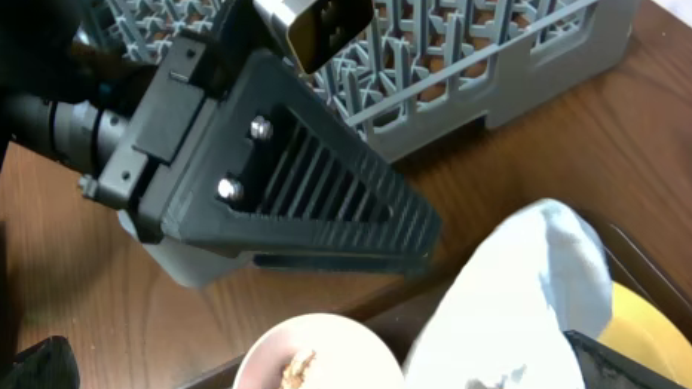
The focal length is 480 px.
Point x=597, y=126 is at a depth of 46 centimeters.
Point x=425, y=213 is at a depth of 15 centimeters.
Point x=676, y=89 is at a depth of 47 centimeters.
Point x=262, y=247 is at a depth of 14 centimeters.
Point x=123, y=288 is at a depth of 43 centimeters.
